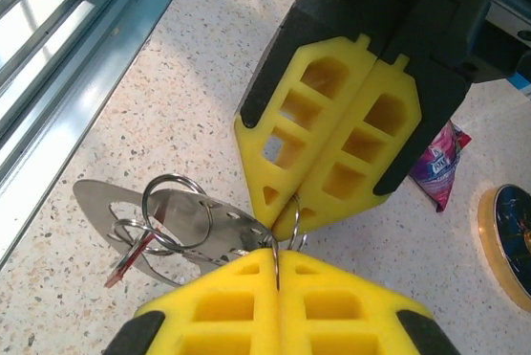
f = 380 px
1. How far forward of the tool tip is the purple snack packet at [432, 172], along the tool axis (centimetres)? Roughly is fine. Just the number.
27
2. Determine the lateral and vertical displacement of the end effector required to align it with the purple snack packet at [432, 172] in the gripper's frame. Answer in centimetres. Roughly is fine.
right by 17, down by 15
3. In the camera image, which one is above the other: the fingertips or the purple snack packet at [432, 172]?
the purple snack packet at [432, 172]
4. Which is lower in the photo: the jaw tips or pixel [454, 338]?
pixel [454, 338]
